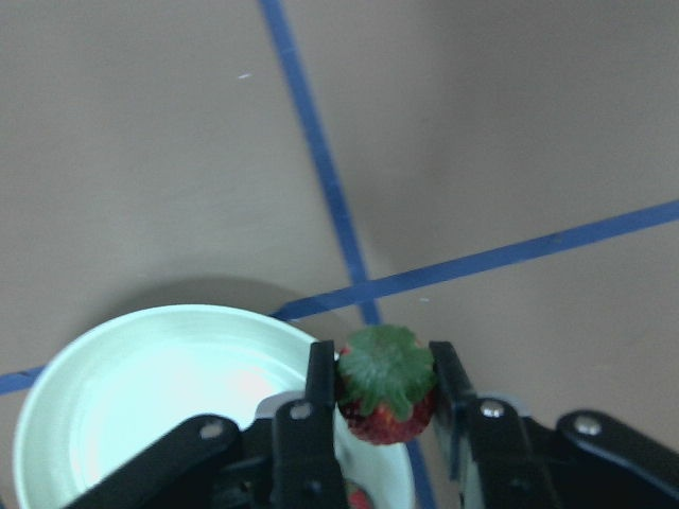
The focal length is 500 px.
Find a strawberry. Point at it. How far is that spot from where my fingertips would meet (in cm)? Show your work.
Where the fingertips would meet: pixel (383, 373), depth ≈ 15.9 cm
Strawberry: pixel (385, 370), depth ≈ 14.0 cm
Ahead = object depth - fingertip depth = 14.0 - 15.9 = -1.9 cm
Right of the fingertips ≈ -0.1 cm
Down from the fingertips ≈ -0.5 cm
Total distance = √(ahead² + right² + down²) = √((-1.9)² + (-0.1)² + (-0.5)²) = 2.0 cm
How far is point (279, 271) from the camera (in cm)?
24.8
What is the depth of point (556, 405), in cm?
26.5
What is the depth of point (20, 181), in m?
0.239
